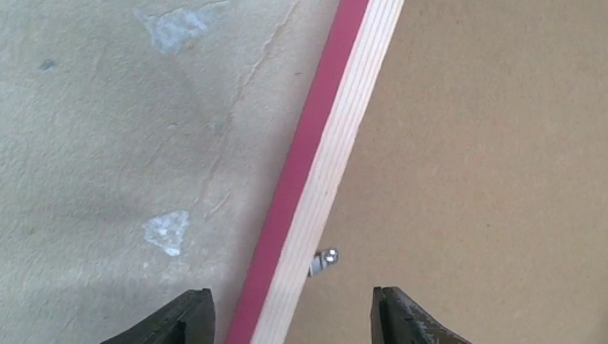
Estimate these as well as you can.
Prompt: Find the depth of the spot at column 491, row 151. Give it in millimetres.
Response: 243 millimetres or so.

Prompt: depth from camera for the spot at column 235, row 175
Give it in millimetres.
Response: 188 millimetres, roughly.

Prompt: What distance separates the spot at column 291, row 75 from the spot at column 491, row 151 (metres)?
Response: Around 0.114 metres, point to point.

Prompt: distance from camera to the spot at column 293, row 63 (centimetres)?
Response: The depth is 18.9 centimetres.

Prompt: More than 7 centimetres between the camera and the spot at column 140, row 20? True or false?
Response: true

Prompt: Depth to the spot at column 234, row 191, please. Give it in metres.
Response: Close to 0.189 metres.

